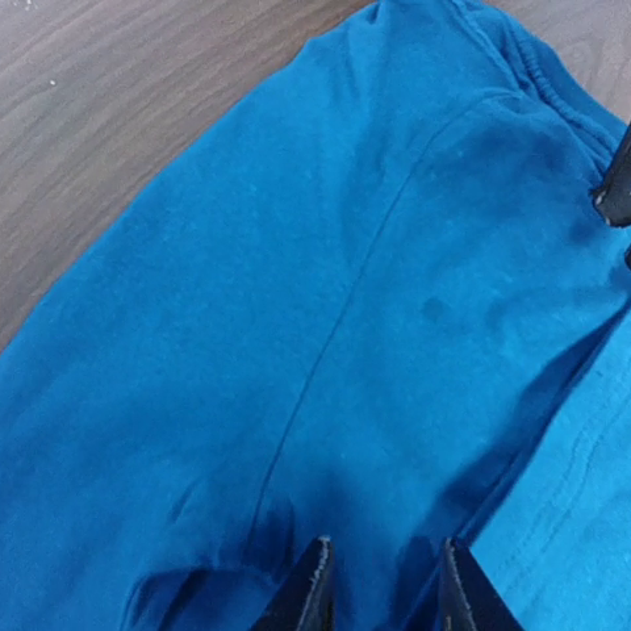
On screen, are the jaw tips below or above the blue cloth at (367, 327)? The jaw tips appear below the blue cloth at (367, 327) in the camera image.
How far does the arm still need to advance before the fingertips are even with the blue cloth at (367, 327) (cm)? Looks like 5.7cm.
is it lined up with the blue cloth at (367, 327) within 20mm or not nope
